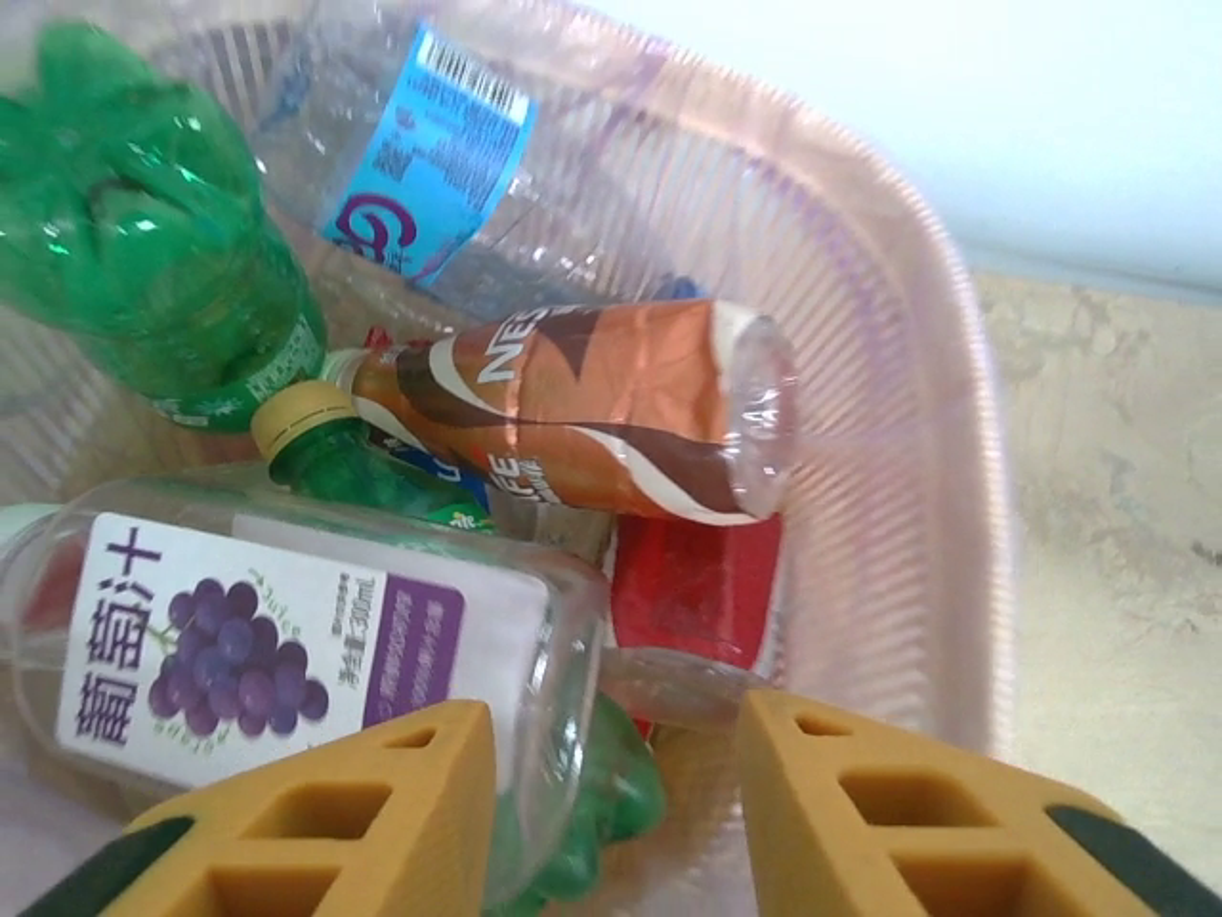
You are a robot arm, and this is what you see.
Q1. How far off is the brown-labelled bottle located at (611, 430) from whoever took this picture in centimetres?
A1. About 18.8 centimetres.

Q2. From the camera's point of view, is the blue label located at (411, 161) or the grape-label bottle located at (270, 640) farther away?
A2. My answer is the blue label.

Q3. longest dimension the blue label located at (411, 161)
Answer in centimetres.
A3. It measures roughly 6.6 centimetres.

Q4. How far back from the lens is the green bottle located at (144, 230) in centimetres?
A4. Roughly 14.9 centimetres from the viewpoint.

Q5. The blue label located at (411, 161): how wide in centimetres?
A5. 3.8 centimetres wide.

